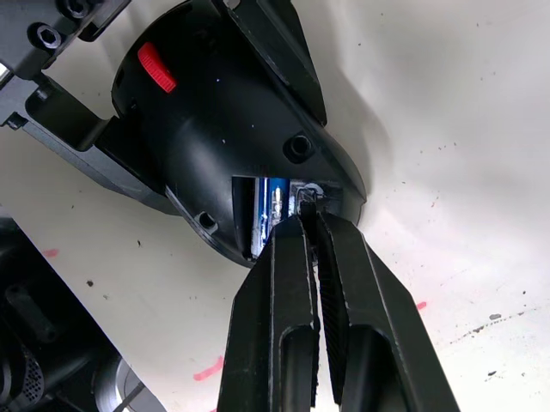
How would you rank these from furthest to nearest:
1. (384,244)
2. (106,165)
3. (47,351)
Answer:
(47,351), (384,244), (106,165)

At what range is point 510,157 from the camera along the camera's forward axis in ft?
0.388

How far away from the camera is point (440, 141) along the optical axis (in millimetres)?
121

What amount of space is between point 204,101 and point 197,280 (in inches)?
3.23

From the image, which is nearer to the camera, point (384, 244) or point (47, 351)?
point (384, 244)

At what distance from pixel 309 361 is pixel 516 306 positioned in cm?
11.4

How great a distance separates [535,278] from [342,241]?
9.9 centimetres

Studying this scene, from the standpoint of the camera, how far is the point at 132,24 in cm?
13.4

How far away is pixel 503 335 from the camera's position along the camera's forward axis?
13.4 centimetres

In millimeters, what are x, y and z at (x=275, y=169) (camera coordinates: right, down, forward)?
(0, -11, 105)

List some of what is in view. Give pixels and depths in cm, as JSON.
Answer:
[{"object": "battery", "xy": [271, 206], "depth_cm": 11.3}]

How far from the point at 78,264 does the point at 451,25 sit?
186 mm

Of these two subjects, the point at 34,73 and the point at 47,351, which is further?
the point at 47,351

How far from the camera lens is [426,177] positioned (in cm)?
12.5

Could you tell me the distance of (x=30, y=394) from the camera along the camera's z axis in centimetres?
28.0

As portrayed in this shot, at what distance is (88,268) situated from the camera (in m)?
0.162

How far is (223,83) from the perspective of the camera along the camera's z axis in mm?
105

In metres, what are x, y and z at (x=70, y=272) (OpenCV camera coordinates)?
(-0.101, 0.034, 0.165)
